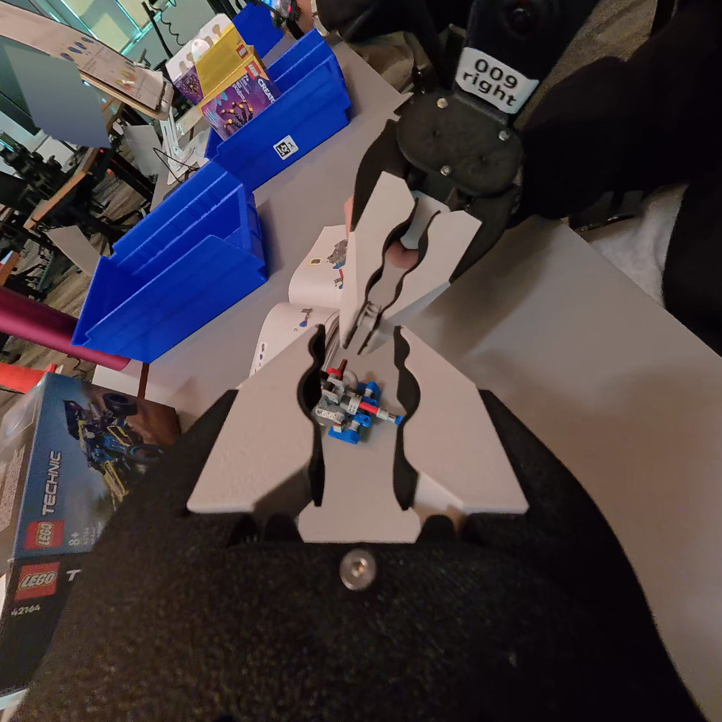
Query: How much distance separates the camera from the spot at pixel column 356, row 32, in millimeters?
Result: 735 mm.
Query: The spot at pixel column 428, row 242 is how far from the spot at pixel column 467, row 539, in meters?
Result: 0.149 m.
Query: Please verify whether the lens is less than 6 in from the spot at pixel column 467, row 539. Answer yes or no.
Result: Yes.
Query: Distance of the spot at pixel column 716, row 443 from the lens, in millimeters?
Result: 171 mm.
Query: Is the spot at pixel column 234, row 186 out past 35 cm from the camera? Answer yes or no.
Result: Yes.
